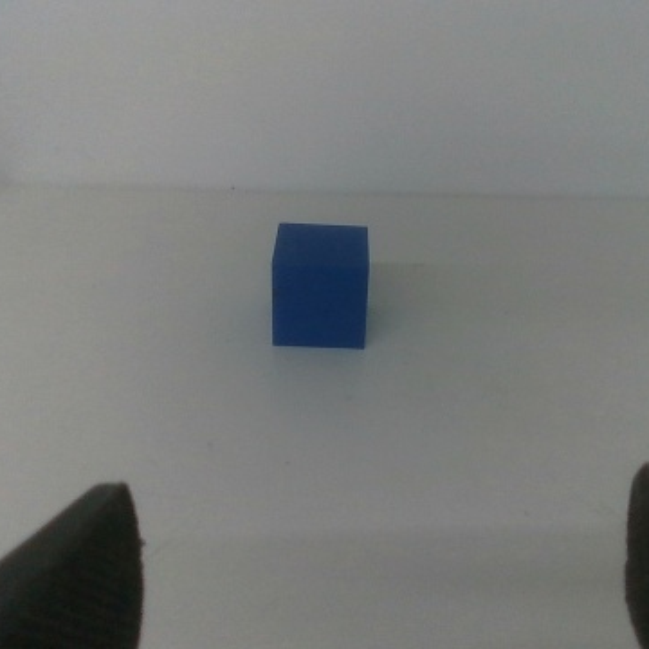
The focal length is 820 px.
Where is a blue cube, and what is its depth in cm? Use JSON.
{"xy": [319, 251], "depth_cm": 42.4}
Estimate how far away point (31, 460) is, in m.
0.356
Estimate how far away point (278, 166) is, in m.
0.607
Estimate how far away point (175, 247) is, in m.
0.539
